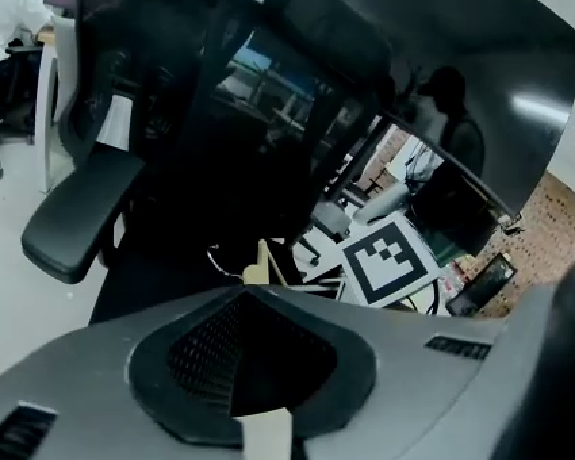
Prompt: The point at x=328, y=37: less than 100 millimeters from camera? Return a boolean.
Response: False

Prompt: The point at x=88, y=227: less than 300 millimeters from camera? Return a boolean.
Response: True

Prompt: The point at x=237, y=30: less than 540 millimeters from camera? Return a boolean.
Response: True

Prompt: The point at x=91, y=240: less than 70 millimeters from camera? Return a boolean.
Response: False

